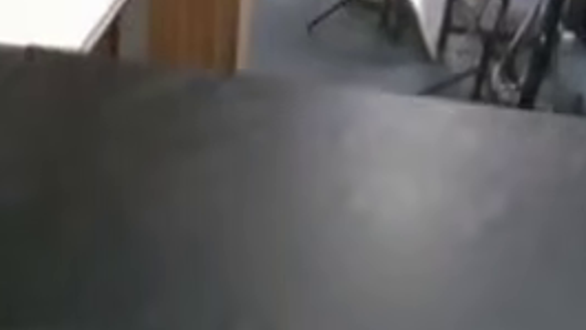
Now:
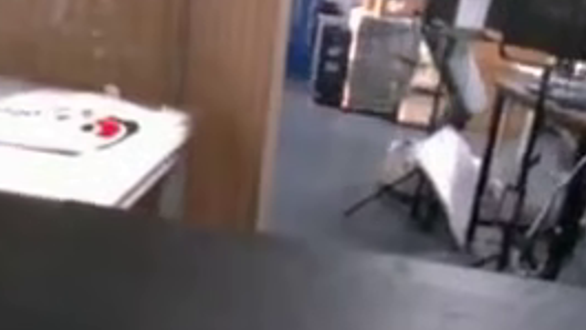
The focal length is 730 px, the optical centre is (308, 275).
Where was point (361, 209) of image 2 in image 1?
[325, 20]
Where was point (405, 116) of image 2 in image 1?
out of view
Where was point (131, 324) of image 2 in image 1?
[142, 214]
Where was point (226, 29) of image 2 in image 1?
out of view
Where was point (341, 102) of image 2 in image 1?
out of view
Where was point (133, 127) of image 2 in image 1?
out of view
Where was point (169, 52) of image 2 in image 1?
out of view
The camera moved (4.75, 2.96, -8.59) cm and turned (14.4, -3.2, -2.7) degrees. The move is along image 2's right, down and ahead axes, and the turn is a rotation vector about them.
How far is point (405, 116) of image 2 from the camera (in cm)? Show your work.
In image 1: out of view, so can't triangulate
Depth by eye ≈ 610.8 cm
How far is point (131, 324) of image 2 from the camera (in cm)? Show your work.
In image 1: (142, 214)
Lens distortion: small
Corrected for the turn = (142, 214) rotated by (-14.4, 3.2, 2.7) degrees = (182, 392)
Parallax in y = 392 − 324 = 68 px
Pixels from centre = 392 − 275 = 117 px
Depth = (focal length × move down − pixels from centre × move ahead) ÷ parallax = (730 × 2.96 − 117 × (-8.59)) ÷ 68 = (2160.8 − (-1005.03)) ÷ 68 = 3165.83 ÷ 68 = 46.6 cm
